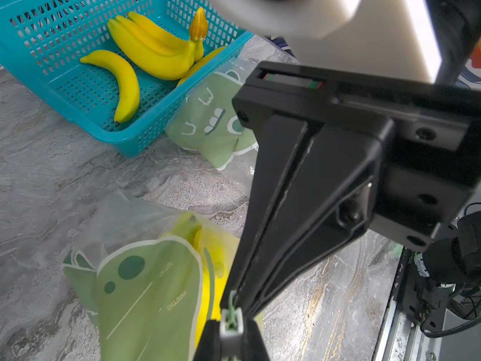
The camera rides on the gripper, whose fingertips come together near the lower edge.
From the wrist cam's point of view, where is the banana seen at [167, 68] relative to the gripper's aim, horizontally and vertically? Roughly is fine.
left 4 inches, up 3 inches
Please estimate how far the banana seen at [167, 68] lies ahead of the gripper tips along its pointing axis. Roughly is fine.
16 inches
